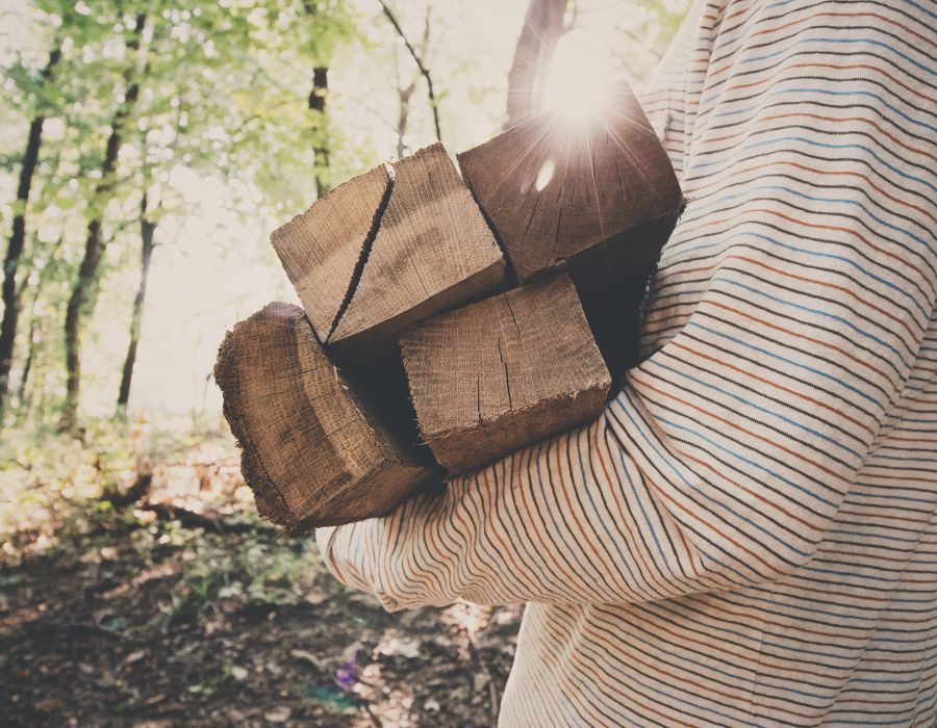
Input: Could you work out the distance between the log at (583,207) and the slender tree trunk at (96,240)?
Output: 489.3 centimetres
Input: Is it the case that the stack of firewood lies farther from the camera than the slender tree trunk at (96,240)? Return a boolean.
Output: false
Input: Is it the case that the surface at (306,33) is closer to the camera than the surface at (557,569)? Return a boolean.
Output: false
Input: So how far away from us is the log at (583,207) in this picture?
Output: 38.1 centimetres
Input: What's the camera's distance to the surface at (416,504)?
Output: 46.4 centimetres
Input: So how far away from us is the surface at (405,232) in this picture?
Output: 39.1 centimetres
